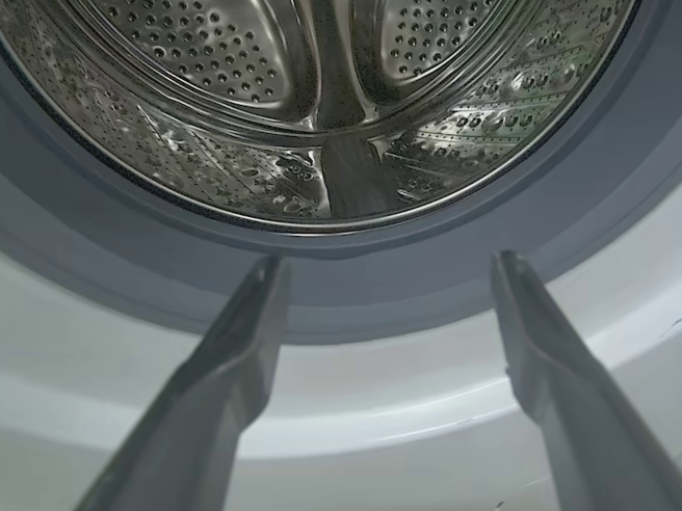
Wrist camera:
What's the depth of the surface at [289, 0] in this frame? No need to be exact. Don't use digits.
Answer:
Twenty-one inches
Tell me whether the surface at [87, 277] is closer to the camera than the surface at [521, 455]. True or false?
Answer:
True
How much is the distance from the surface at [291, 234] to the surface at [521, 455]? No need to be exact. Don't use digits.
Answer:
Nine inches
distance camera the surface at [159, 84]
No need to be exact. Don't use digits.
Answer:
Twenty-two inches
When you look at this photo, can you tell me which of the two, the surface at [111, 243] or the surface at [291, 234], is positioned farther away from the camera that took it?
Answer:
The surface at [291, 234]
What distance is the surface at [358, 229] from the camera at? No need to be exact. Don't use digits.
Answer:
Thirteen inches
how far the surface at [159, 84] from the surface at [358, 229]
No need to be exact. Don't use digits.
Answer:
Fourteen inches
